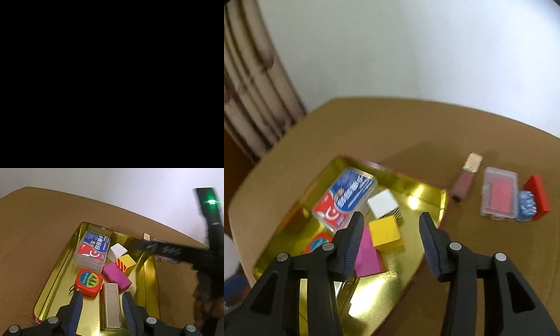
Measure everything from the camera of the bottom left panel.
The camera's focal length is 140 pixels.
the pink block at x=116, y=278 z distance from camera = 25.4 centimeters
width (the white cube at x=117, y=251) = 2.9 centimeters
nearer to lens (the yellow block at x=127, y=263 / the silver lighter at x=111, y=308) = the silver lighter
